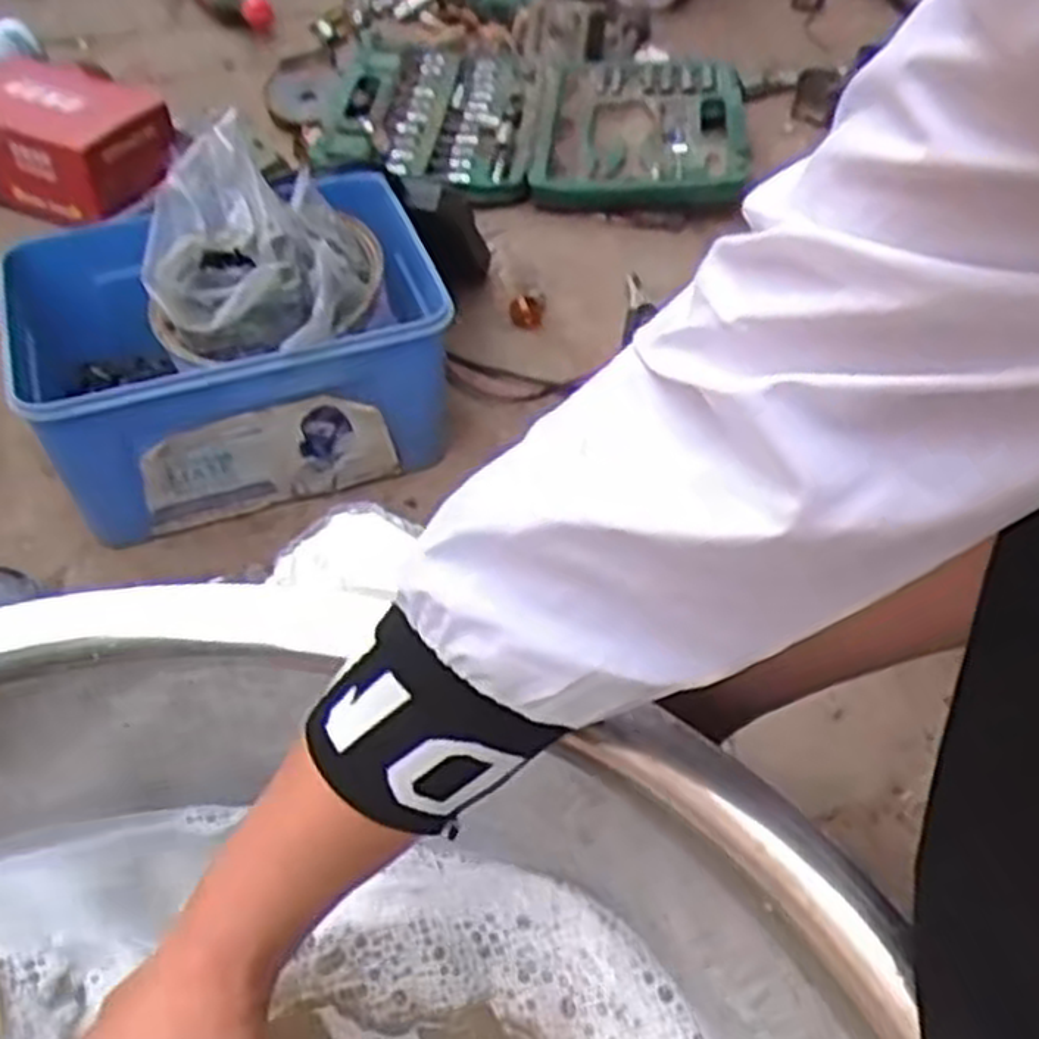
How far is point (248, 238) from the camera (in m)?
0.598
